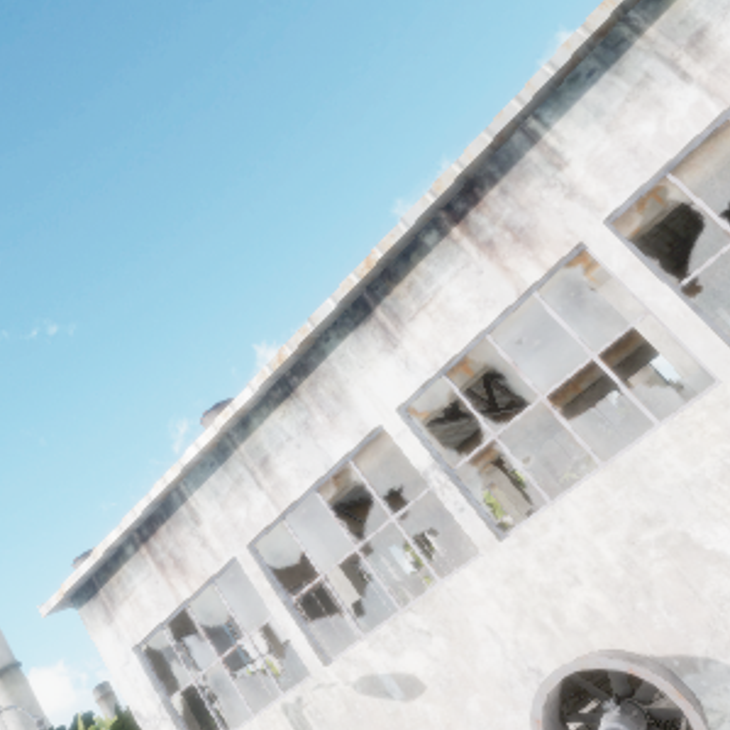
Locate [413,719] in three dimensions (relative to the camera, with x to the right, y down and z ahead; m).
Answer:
(0.74, 5.94, 13.10)

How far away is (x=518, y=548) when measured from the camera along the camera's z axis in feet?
40.5

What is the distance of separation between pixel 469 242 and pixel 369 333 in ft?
7.05

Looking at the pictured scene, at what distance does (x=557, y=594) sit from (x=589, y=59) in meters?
7.60

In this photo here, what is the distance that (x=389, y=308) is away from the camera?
13270mm

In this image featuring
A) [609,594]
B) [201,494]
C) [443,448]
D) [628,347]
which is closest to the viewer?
[609,594]

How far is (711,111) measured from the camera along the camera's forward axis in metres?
11.3

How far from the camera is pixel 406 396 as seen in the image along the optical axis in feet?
43.1

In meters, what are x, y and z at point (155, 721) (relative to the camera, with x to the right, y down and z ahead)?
(-4.50, 7.65, 15.74)

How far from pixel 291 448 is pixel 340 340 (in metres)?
2.17

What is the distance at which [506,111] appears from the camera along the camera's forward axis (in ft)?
39.3

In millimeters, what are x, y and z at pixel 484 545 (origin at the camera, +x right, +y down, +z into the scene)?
(1747, 2845, 12574)

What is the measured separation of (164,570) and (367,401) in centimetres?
591

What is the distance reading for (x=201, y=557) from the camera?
1513cm

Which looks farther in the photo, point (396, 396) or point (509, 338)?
point (509, 338)

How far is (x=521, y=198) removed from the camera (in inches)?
485

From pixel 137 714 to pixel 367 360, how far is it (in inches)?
372

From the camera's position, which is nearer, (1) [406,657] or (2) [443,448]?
(1) [406,657]

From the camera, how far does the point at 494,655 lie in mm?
12505

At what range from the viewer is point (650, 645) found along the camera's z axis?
454 inches

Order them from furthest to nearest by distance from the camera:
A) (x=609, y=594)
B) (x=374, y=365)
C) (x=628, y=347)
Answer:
1. (x=628, y=347)
2. (x=374, y=365)
3. (x=609, y=594)

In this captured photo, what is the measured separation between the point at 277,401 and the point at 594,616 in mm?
6178

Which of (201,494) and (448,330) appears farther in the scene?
(201,494)
